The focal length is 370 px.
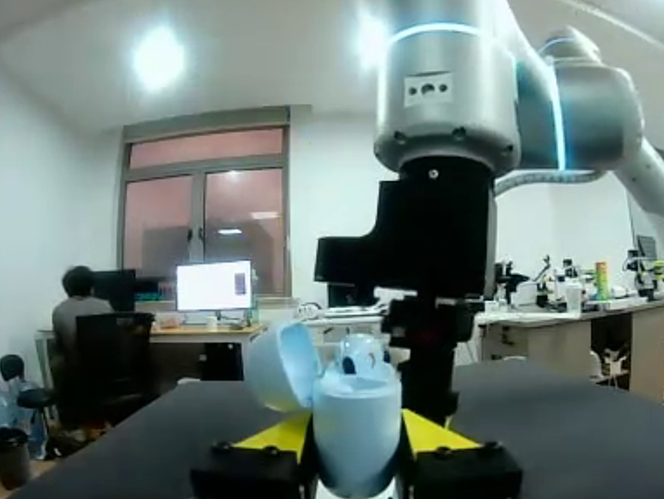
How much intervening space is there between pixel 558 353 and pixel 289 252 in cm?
202.7

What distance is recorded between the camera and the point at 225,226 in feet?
9.722

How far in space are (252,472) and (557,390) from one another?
499mm

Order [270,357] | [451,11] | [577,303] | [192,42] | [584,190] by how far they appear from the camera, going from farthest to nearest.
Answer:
[584,190]
[192,42]
[577,303]
[451,11]
[270,357]

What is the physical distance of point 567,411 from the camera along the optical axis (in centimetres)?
33.2

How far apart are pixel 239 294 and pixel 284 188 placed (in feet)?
3.503

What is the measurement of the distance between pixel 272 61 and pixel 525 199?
229.4cm

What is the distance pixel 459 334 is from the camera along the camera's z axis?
0.182 meters

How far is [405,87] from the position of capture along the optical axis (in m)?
0.197

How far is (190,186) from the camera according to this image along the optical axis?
9.910 feet

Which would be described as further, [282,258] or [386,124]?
[282,258]

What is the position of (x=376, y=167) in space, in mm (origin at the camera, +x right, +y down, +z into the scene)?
(351, -662, 2890)

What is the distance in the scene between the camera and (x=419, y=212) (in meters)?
0.198

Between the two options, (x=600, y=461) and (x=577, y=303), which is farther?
(x=577, y=303)

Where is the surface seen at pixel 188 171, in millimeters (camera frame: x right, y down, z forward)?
(-1271, -703, 3022)

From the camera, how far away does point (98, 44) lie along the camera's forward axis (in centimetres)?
172.8

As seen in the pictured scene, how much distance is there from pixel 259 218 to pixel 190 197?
67.7 centimetres

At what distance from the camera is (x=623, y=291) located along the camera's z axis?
145.9cm

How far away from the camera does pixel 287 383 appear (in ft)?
0.339

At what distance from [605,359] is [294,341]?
1.887 metres

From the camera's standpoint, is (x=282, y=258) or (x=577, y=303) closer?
(x=577, y=303)

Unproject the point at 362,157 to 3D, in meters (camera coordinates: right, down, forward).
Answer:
(0.241, -0.751, 2.907)

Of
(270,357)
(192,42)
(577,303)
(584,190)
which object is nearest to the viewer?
(270,357)
